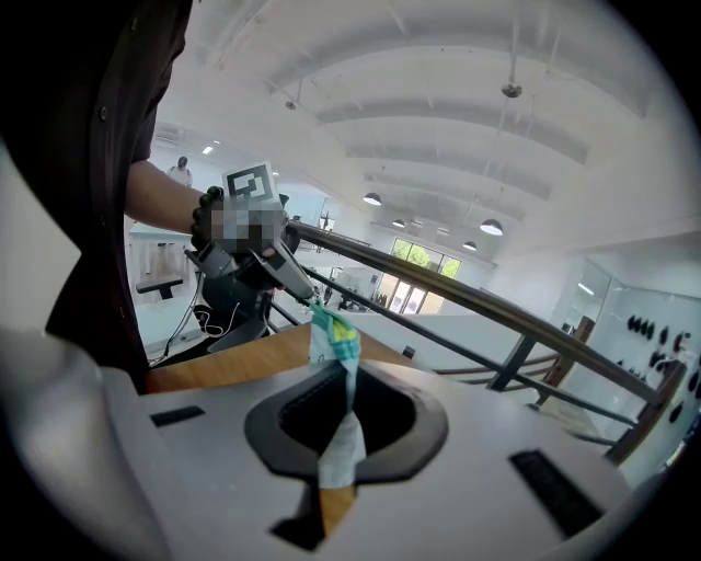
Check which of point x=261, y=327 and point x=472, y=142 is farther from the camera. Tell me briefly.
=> Between point x=261, y=327 and point x=472, y=142, the object deeper in the scene is point x=472, y=142.
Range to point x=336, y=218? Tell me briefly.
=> Looking through the camera, point x=336, y=218 is about 621 centimetres away.
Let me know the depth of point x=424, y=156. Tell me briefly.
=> Looking through the camera, point x=424, y=156 is about 332 centimetres away.
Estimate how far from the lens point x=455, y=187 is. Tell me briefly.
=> Point x=455, y=187 sits 384 centimetres from the camera.
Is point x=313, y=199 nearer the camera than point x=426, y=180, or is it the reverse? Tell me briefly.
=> Checking point x=313, y=199 against point x=426, y=180, the one with less depth is point x=426, y=180.
